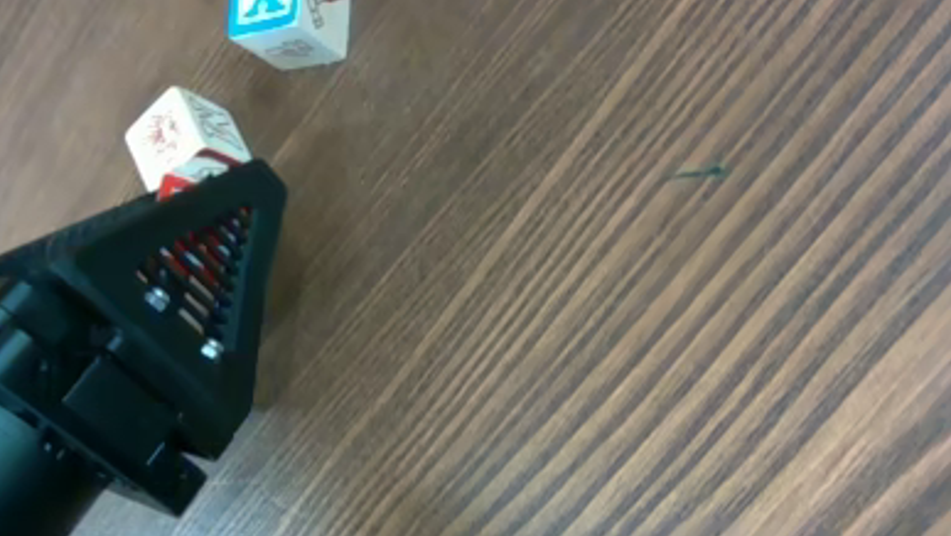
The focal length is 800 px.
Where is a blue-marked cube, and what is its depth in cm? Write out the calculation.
Location: (288, 18)
Edge pixels: (229, 4), (347, 4)
Apparent size = 347 - 229 = 118 px
True size ≈ 4.0 cm
Distance = focal length × true size / apparent size = 800 × 4.0 / 118 = 27.1 cm
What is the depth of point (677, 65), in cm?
23.1
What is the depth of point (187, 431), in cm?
20.7
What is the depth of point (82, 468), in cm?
20.0
